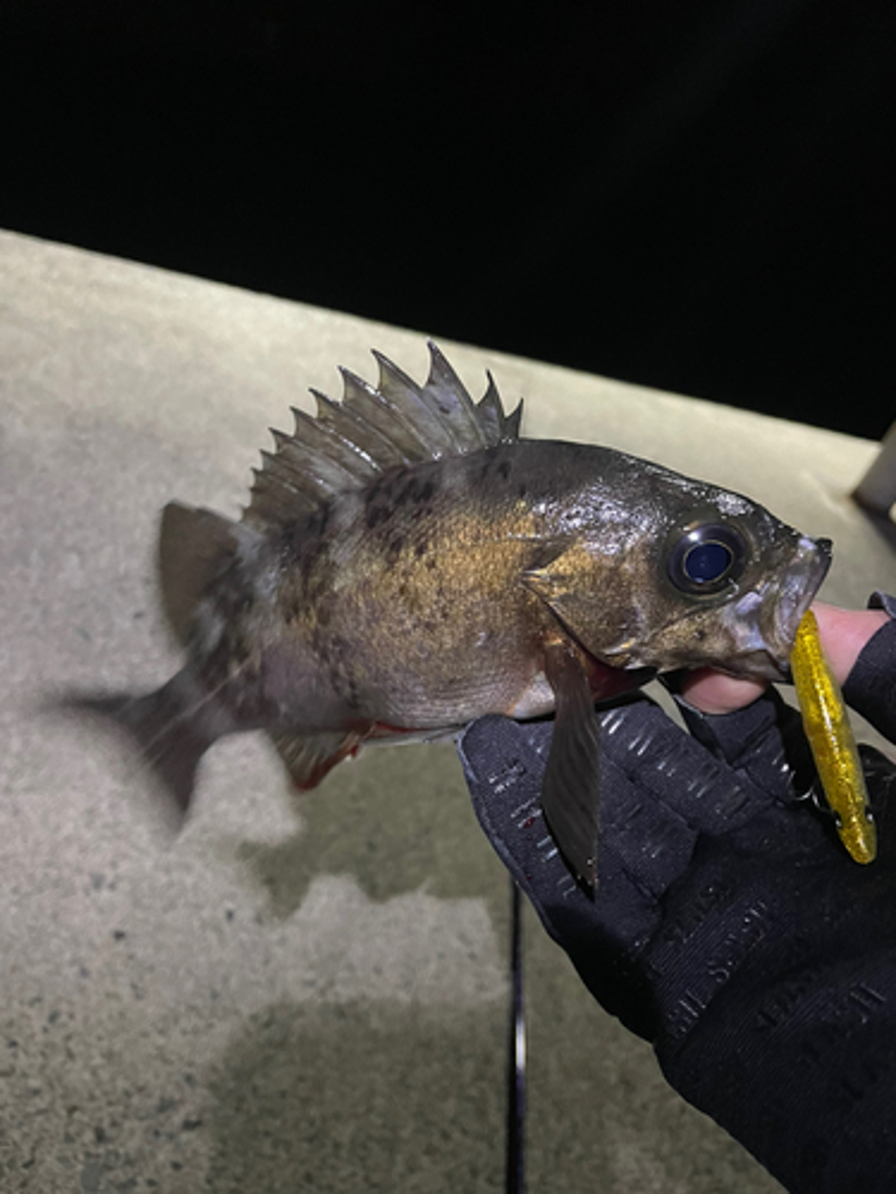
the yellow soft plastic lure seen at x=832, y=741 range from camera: 177 millimetres.
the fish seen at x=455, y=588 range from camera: 186 millimetres.
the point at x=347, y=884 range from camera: 249 millimetres.
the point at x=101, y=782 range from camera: 245 millimetres.
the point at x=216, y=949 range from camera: 231 millimetres.
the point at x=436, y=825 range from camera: 266 millimetres.
